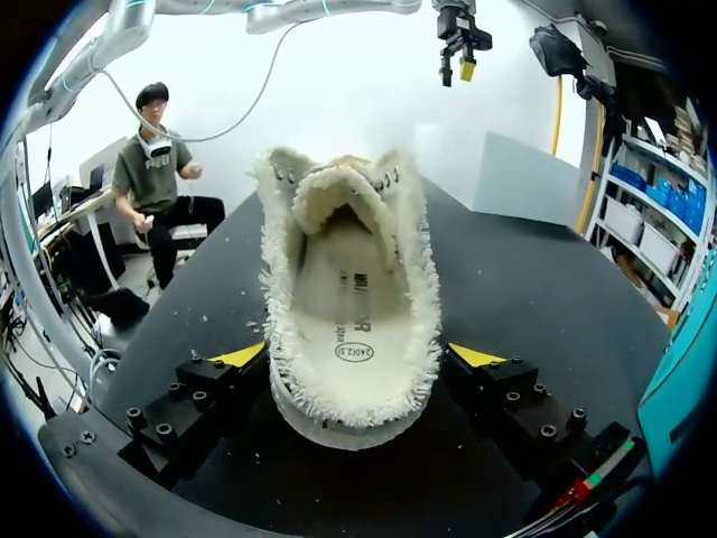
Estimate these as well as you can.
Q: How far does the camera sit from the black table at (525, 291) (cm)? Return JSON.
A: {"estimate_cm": 18.2}
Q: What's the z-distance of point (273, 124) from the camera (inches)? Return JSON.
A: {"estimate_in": 46.9}
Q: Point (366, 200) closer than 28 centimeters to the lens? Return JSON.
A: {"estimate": true}
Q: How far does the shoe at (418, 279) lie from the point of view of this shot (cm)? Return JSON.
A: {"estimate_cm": 9.6}
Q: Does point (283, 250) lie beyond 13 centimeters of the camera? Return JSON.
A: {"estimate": false}
